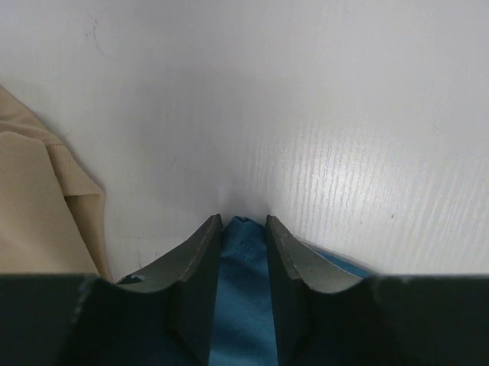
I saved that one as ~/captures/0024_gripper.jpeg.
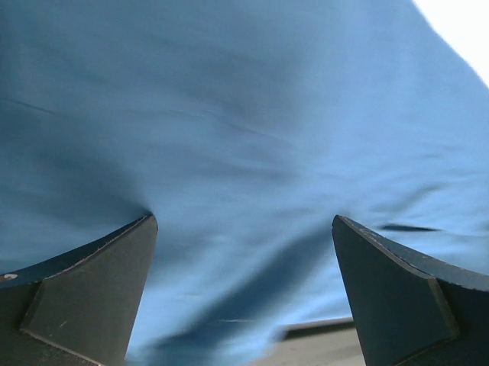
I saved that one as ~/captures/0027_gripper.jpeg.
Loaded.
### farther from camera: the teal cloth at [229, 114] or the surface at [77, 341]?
the teal cloth at [229, 114]

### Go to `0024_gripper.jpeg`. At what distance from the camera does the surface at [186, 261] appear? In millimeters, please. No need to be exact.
roughly 89mm

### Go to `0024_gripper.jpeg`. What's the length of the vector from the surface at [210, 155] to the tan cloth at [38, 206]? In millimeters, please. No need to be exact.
roughly 78mm

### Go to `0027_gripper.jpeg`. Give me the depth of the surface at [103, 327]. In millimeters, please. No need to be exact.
roughly 96mm

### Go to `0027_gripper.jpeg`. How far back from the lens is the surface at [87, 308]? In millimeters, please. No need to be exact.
roughly 86mm

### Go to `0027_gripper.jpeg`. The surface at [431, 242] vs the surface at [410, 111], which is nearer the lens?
the surface at [410, 111]

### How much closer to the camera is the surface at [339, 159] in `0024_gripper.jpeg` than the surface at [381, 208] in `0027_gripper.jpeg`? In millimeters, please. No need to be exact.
75mm

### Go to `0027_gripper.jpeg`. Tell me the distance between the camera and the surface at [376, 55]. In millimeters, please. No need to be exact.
roughly 145mm

